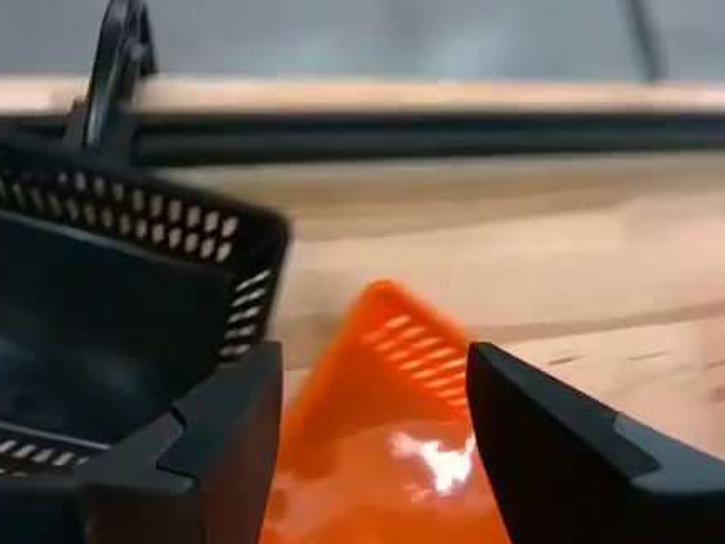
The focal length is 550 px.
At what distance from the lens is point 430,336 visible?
237 millimetres

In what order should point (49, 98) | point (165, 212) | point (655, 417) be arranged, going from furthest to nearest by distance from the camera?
point (655, 417)
point (49, 98)
point (165, 212)

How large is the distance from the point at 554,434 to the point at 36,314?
21.5 cm

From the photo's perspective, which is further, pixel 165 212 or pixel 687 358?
pixel 687 358

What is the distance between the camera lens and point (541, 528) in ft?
0.254

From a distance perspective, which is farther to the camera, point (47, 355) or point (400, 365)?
point (400, 365)

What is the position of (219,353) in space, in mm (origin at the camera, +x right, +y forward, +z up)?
(-62, 229, -35)

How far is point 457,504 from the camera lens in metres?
0.247

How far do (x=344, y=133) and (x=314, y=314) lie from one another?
0.089 m

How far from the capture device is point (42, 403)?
0.688 feet

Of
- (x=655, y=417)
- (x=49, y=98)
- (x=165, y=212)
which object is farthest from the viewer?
(x=655, y=417)

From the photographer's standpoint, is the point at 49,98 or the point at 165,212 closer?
the point at 165,212

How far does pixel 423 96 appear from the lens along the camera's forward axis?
0.291m

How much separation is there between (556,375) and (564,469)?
21.9cm

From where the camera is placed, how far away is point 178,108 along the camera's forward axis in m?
0.250

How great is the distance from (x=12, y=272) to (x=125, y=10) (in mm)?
133

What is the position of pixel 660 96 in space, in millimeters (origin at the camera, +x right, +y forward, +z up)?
(171, 321, 101)

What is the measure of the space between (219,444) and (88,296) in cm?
18.9

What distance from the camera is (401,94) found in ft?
0.944

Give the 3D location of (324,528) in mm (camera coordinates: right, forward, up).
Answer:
(-16, 227, -108)

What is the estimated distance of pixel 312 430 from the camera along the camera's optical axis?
236mm

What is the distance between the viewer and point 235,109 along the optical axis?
0.253 m

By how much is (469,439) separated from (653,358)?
117 millimetres
